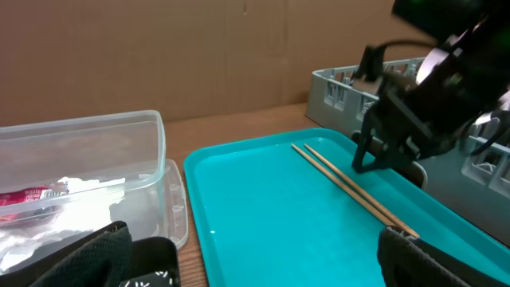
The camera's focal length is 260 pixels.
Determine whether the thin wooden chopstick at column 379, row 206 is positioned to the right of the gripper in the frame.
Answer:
Yes.
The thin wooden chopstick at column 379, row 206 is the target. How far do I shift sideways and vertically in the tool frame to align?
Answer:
Move the gripper 6.5 in to the right and 6.0 in down.
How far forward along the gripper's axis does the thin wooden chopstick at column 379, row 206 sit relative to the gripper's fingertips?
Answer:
About 7.9 in along the axis.
